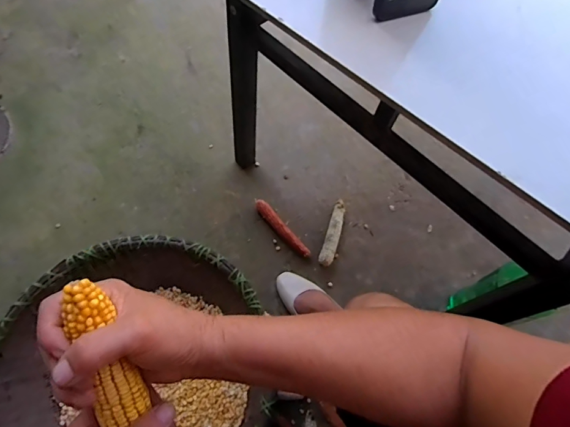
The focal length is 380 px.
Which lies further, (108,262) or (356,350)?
(108,262)

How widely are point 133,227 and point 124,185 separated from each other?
0.124m

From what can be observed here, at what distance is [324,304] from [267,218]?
25.2 centimetres

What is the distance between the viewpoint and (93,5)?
4.124ft

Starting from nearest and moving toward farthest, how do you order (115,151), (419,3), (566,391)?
(566,391), (419,3), (115,151)

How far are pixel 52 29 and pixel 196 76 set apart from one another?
1.700 feet

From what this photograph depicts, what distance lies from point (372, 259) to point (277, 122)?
1.469 feet

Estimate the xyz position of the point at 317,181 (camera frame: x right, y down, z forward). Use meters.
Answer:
(0.084, -0.082, 0.996)

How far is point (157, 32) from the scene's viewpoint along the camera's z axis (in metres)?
1.197

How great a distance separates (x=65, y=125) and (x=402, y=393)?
1082 mm

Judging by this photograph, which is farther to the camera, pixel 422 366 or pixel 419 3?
pixel 419 3

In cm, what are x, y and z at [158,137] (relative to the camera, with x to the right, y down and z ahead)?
(-34.2, -20.6, 102.9)

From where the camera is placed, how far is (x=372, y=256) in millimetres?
924

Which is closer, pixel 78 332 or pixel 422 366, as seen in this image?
pixel 78 332

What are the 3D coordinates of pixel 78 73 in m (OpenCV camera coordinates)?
(-0.606, -0.409, 1.107)

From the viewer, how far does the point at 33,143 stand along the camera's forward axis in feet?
3.248

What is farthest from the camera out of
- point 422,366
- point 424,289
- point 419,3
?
point 424,289

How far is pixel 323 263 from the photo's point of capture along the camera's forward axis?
2.915 ft

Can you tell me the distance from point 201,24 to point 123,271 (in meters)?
0.822

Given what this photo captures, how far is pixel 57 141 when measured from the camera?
1004mm

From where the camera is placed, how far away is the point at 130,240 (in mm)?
761

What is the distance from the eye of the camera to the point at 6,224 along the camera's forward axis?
0.880 meters

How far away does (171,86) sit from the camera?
3.628ft
